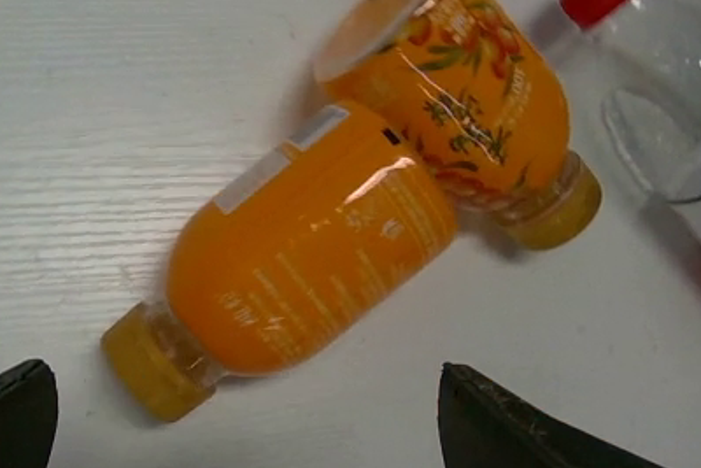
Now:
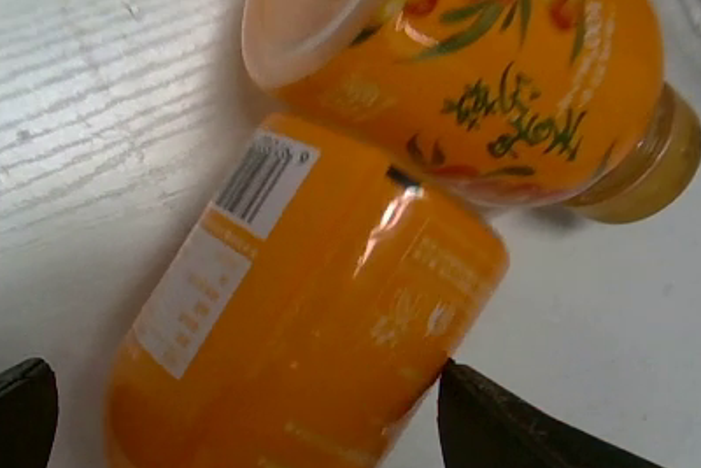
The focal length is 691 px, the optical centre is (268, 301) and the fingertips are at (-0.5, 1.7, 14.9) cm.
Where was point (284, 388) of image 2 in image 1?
[285, 230]
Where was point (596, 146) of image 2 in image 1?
[517, 161]
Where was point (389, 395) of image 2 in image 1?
[349, 264]
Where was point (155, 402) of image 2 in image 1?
[211, 227]
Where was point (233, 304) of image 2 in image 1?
[272, 181]
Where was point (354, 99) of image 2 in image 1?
[375, 88]
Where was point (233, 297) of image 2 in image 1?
[273, 178]
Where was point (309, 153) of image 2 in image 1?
[344, 113]
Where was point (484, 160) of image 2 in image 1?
[447, 152]
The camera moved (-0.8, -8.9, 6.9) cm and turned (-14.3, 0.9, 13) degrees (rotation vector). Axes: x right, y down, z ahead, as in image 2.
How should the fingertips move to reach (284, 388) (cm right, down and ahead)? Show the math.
Same point in image 1: (285, 230)
Lens distortion: small
Corrected for the turn = (285, 230) rotated by (14.3, -0.9, -13) degrees = (237, 48)
Parallax in y = 48 - 388 = -340 px
Pixels from centre = 48 - 301 = -253 px
Depth = (focal length × move down - pixels from centre × move ahead) / parallax = (691 × (-8.9) - (-253) × 6.9) / (-340) = (-6149.9 - (-1745.7)) / (-340) = -4404.2 / (-340) = 13.0 cm
Right of the camera = (x - centre x) × depth / focal length = (284 - 268) × 13.0 / 691 = 0.3 cm
Down from the camera = (y - centre y) × depth / focal length = (388 - 301) × 13.0 / 691 = 1.6 cm
Offset = (right, down, depth) - fingertips = (0.3, 1.6, 13.0) - (-0.5, 1.7, 14.9) = (0.8, -0.1, -1.9) cm
Is that point where the fingertips would close? maybe
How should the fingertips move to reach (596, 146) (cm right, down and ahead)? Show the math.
Same point in image 1: (517, 161)
Lens distortion: small
Corrected for the turn = (517, 161) rotated by (14.3, -0.9, -13) degrees = (467, -88)
Parallax in y = -88 - 146 = -234 px
Pixels from centre = -88 - 301 = -389 px
Depth = (focal length × move down - pixels from centre × move ahead) / parallax = (691 × (-8.9) - (-389) × 6.9) / (-234) = (-6149.9 - (-2684.1)) / (-234) = -3465.8 / (-234) = 14.8 cm
Right of the camera = (x - centre x) × depth / focal length = (596 - 268) × 14.8 / 691 = 7.0 cm
Down from the camera = (y - centre y) × depth / focal length = (146 - 301) × 14.8 / 691 = -3.3 cm
Offset = (right, down, depth) - fingertips = (7.0, -3.3, 14.8) - (-0.5, 1.7, 14.9) = (7.5, -5.0, -0.1) cm
Is that point where the fingertips would close? no
